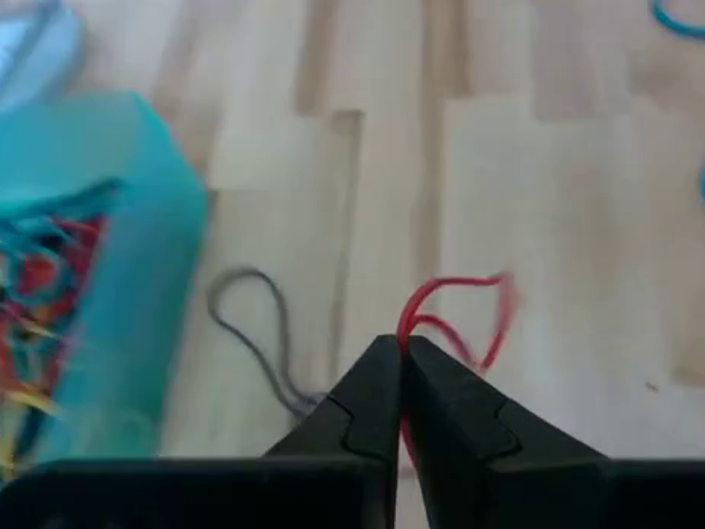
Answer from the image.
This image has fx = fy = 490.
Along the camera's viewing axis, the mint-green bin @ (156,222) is 22.3 cm out.
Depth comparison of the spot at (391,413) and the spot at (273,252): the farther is the spot at (273,252).
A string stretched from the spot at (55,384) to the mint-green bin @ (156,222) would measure 8.6 cm.
